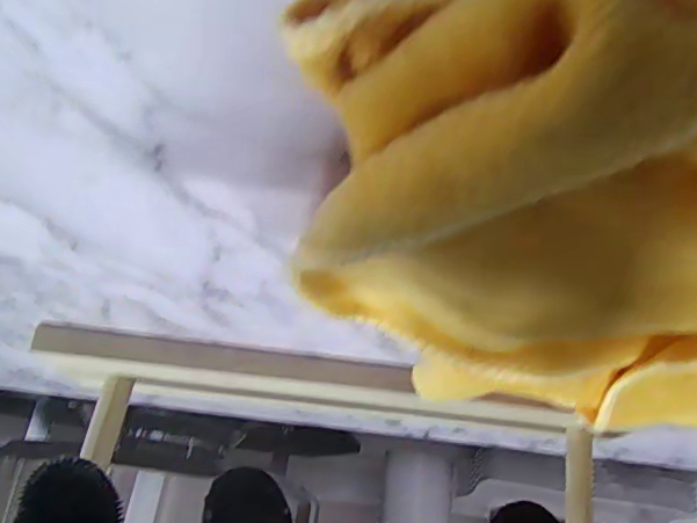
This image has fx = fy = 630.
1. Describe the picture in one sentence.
A crumpled yellow cloth hangs over a pale wooden rail or rack on a white marble-patterned surface, with dark rounded gripper tips along the bottom edge.
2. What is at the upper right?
A crumpled yellow cloth
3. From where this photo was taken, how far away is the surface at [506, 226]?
roughly 5.1 inches
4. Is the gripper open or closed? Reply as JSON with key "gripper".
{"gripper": "open"}
